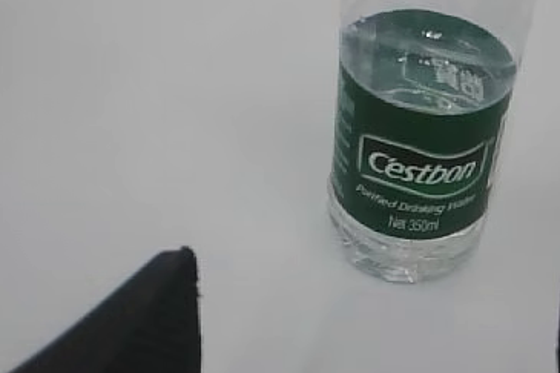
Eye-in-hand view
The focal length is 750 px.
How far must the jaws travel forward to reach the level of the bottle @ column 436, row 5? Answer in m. Roughly 0.108 m.
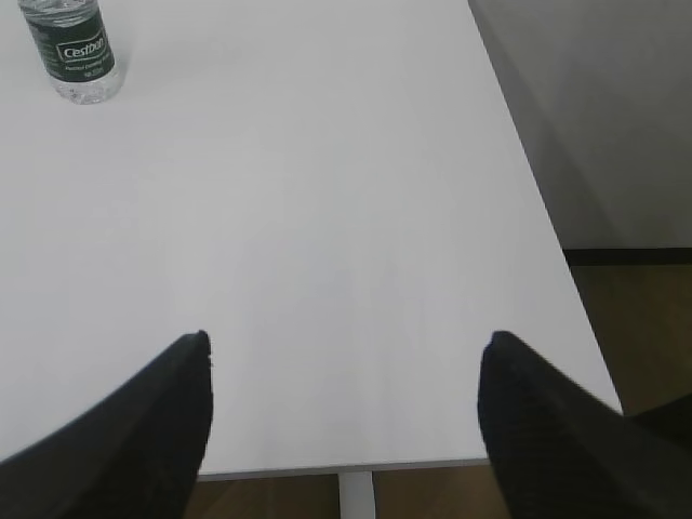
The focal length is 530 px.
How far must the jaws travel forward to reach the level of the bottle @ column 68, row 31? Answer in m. Roughly 0.361 m.
